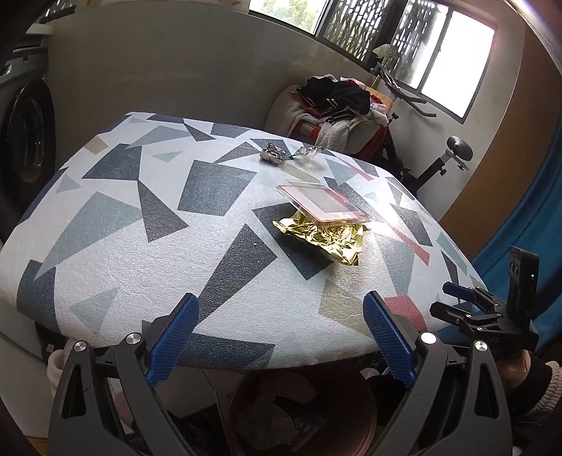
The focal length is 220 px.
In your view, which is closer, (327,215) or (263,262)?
(263,262)

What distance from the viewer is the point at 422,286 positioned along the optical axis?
0.30m

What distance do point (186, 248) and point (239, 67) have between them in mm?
1165

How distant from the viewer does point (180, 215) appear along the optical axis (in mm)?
253

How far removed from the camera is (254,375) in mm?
325

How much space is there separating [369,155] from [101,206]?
1374mm

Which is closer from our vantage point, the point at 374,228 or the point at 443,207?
the point at 374,228

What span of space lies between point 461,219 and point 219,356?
119.4 cm

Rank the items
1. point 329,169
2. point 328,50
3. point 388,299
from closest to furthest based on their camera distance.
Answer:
point 388,299 → point 329,169 → point 328,50

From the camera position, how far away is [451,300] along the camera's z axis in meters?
0.30

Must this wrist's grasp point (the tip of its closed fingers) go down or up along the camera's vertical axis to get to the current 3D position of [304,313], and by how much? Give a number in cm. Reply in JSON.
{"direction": "down", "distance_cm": 4.7}

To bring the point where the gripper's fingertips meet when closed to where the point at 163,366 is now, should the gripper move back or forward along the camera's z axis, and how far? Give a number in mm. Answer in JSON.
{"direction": "back", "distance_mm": 65}

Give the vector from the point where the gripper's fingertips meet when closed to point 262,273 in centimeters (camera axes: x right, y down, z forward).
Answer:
(-1.8, 0.9, 10.0)

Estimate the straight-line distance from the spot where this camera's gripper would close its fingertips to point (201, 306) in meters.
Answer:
0.09

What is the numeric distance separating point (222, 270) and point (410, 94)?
6.552ft

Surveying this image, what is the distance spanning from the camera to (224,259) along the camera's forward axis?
22.8cm

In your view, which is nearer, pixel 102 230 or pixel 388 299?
pixel 102 230

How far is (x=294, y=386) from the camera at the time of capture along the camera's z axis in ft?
1.18

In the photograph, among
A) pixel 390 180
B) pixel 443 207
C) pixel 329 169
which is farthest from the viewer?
pixel 443 207

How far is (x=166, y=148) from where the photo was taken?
36.4cm

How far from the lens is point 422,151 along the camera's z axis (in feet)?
4.37

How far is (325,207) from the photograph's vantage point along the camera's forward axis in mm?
314

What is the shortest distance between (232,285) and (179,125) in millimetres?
473

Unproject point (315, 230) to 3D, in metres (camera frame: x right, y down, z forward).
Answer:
(0.046, -0.003, 0.270)

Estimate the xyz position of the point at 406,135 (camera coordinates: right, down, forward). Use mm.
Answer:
(1030, -793, 1404)

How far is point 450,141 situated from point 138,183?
1.58 metres

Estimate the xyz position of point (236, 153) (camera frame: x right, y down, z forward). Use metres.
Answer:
(-0.089, -0.167, 0.425)
